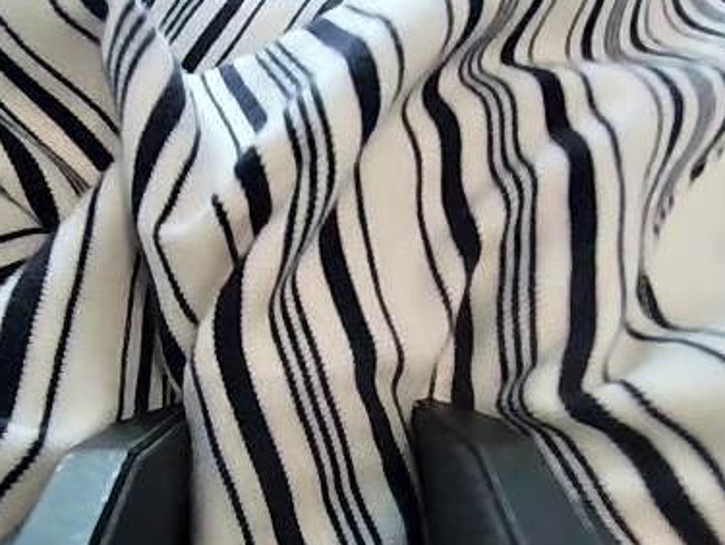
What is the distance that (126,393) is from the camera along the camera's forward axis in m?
0.09

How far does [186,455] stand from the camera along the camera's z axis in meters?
0.08

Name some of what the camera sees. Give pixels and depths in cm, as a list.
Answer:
- T-shirt [296, 368]: 8.9 cm

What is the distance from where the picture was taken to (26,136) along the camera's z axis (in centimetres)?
11.0

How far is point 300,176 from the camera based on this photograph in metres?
0.09

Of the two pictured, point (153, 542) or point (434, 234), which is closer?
point (153, 542)

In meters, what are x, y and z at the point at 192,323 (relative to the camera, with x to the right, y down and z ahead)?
(-0.026, 0.008, 0.089)

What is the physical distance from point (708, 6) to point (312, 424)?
123mm

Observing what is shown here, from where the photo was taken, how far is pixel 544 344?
0.10m

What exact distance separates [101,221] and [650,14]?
11.5 cm

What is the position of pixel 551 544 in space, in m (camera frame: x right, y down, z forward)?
(0.020, 0.028, 0.059)

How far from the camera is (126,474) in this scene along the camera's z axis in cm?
6.4

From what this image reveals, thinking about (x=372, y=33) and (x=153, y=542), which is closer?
(x=153, y=542)

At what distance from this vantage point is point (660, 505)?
0.08 m

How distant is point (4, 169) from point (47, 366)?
1.71 inches

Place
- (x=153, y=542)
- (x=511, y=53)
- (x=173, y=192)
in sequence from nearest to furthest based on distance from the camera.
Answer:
1. (x=153, y=542)
2. (x=173, y=192)
3. (x=511, y=53)

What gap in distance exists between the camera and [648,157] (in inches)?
4.58

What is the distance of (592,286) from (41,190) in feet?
0.33
